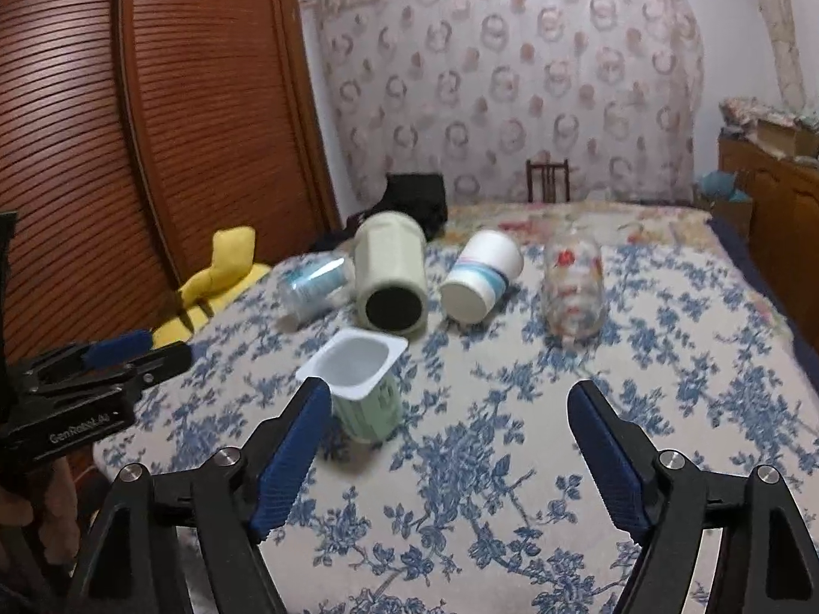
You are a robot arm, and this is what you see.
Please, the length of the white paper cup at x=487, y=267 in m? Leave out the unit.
0.102

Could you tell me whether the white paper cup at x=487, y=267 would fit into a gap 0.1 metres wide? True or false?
True.

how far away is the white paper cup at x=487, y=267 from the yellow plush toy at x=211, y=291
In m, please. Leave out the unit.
0.656

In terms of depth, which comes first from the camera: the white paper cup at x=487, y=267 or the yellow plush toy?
white paper cup

